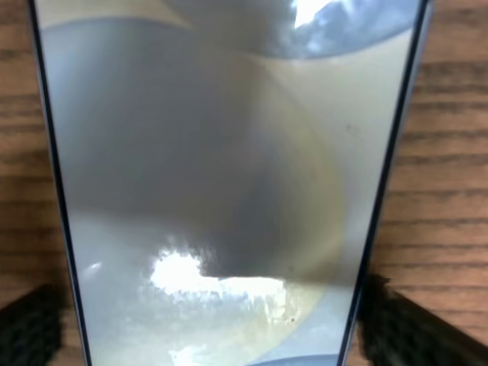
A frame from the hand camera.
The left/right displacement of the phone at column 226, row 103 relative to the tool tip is 0.6 centimetres right.
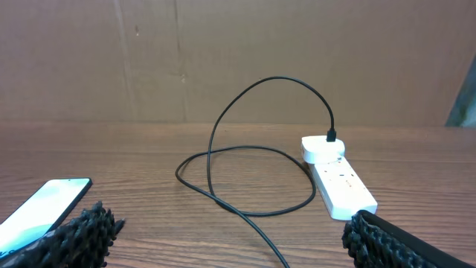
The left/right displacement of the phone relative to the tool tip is 28.1 centimetres left.
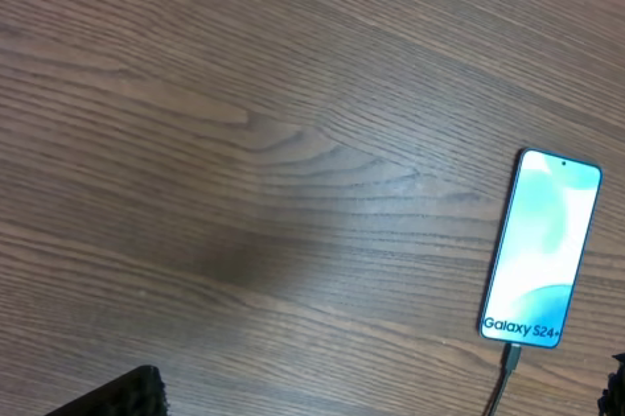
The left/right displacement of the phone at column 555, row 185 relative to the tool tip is 14.5 centimetres right.
